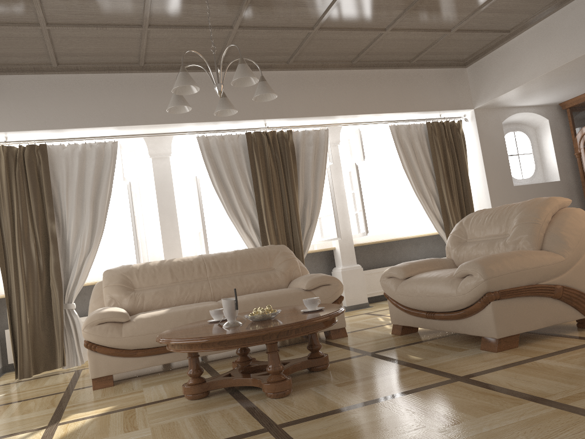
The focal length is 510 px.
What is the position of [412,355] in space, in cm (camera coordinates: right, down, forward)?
(77, 87, 326)

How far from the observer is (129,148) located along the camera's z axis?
6004 mm

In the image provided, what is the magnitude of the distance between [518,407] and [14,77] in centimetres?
501

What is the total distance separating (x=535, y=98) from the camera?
6493 millimetres

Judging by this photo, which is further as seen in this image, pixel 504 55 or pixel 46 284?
pixel 504 55

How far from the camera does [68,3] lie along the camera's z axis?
3873mm

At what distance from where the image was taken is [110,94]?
201 inches

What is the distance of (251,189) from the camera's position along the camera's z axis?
5.65 metres

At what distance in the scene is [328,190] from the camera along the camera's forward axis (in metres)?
6.43

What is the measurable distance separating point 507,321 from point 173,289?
8.92 ft

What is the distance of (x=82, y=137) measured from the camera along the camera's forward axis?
5075mm

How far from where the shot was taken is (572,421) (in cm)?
182

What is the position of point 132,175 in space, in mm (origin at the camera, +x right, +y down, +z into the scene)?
(-1918, -530, 6065)

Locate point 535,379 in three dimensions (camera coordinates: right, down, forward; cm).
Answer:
(114, 75, 237)

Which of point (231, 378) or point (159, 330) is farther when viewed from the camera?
point (159, 330)

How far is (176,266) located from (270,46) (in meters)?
2.41

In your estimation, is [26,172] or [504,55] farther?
[504,55]

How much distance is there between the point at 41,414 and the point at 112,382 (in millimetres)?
615

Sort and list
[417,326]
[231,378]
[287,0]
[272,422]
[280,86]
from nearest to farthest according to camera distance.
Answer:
[272,422] → [231,378] → [417,326] → [287,0] → [280,86]

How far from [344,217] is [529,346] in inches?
138

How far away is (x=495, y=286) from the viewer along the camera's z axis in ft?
9.89

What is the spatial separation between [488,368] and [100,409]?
7.38 ft

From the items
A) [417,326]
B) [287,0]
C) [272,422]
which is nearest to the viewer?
[272,422]
